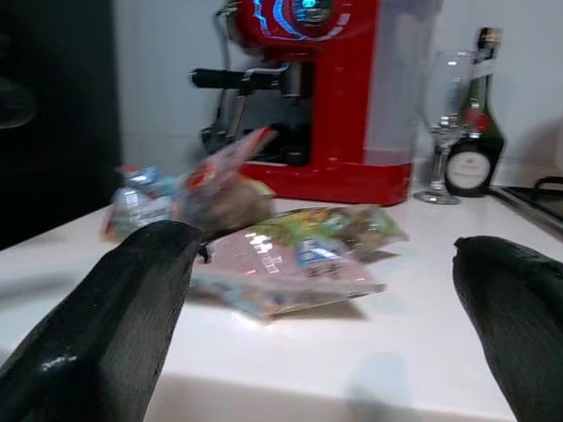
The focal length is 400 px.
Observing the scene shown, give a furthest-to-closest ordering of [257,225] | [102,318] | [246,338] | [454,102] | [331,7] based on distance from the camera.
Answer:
[454,102] > [331,7] > [257,225] > [246,338] > [102,318]

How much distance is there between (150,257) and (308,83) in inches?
18.28

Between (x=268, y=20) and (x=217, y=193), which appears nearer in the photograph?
(x=217, y=193)

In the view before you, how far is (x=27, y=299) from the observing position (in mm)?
233

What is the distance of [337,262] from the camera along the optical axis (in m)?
0.225

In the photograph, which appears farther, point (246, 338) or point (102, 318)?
point (246, 338)

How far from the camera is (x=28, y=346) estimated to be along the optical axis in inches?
2.31

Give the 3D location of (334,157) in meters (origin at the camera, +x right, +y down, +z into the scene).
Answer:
(0.065, -0.066, 0.487)

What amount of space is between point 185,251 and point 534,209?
1.674ft

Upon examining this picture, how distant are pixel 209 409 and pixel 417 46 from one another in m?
0.446

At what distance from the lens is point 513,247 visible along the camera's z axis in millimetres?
82

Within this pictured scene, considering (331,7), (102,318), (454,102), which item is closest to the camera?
(102,318)

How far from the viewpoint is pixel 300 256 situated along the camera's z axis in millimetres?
228

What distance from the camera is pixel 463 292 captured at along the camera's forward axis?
0.098 m

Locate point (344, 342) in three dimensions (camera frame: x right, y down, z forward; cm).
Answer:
(3.2, 6.6, 20.2)

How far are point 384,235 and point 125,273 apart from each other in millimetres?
246

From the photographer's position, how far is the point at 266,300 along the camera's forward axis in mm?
219

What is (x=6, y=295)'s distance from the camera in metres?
0.236

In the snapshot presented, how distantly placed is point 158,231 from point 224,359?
118 millimetres

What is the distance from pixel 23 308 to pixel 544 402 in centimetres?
24.3

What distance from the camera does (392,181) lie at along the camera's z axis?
0.493 metres

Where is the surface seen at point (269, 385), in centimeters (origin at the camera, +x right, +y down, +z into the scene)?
(-0.5, 7.5, 17.3)

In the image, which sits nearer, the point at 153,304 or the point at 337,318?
the point at 153,304
